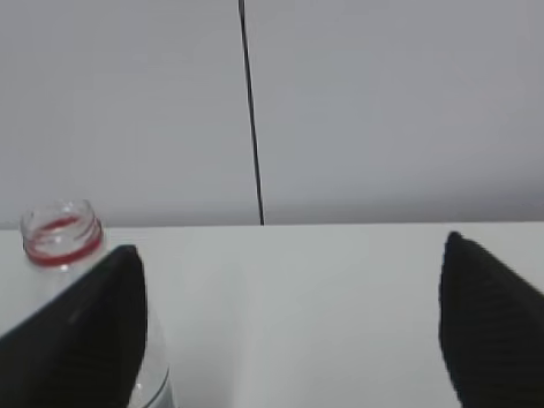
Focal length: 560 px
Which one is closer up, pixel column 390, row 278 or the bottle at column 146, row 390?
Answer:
The bottle at column 146, row 390.
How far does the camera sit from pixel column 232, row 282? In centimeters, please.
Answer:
53.9 centimeters.
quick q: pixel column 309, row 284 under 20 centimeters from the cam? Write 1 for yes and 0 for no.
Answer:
0
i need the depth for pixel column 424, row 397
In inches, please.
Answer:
16.3 inches.
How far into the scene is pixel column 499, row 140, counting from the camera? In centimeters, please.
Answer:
58.2 centimeters.
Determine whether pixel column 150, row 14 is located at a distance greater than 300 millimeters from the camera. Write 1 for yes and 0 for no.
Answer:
1
